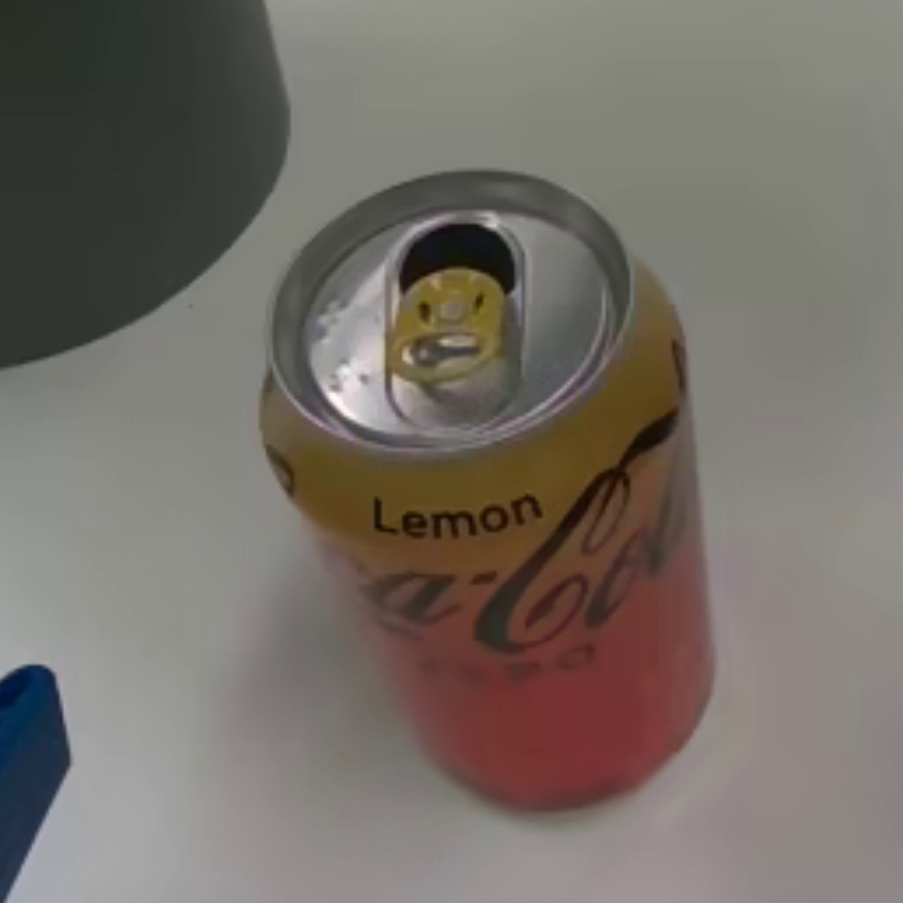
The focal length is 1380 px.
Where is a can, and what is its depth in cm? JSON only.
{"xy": [495, 439], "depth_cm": 18.8}
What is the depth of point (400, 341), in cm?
19.8
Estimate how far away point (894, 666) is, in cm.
28.8
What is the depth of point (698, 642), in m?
0.262
